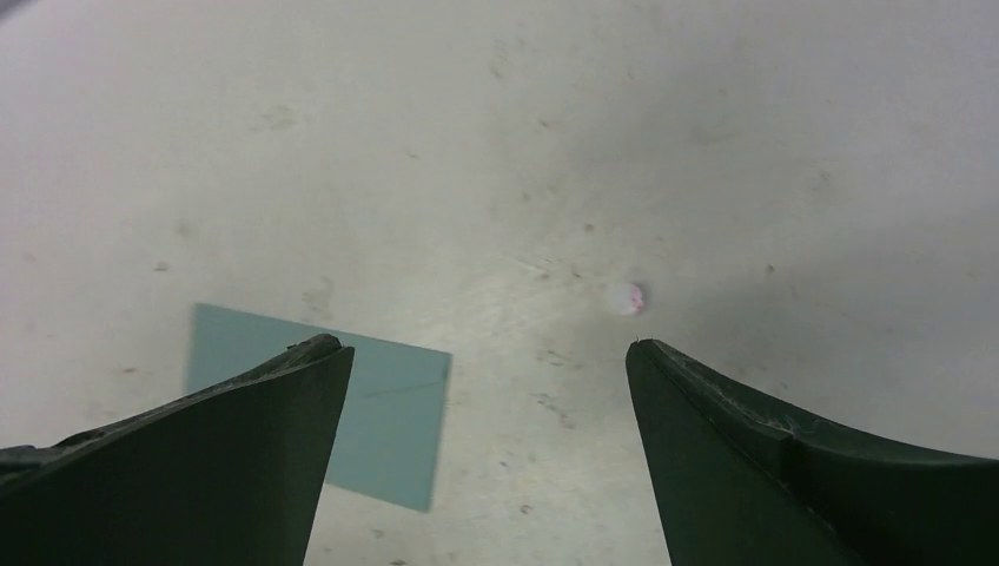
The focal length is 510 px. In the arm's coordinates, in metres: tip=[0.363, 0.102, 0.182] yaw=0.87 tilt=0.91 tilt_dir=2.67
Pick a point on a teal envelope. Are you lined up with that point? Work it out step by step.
Teal envelope: at (383, 460)
Spot straight below the gripper: (570, 313)
Error right in the picture ≈ -0.130 m
Error up in the picture ≈ -0.105 m
Picture right, in the arm's axes = (cos(yaw), sin(yaw)) = (cos(0.87), sin(0.87)) = (0.645, 0.764)
Picture up, in the arm's axes = (-sin(yaw), cos(yaw)) = (-0.764, 0.645)
Move = error right · picture right + error up · picture up = -0.130 · (0.645, 0.764) + (-0.105) · (-0.764, 0.645) = (-0.004, -0.167) m
Target = tip + move = (0.363, 0.102) + (-0.004, -0.167) = (0.359, -0.065) m
Distance to move = √((-0.004)² + (-0.167)²) = 0.167 m
Lined up (within 0.02 m)? 0.167 ≥ 0.02, so no
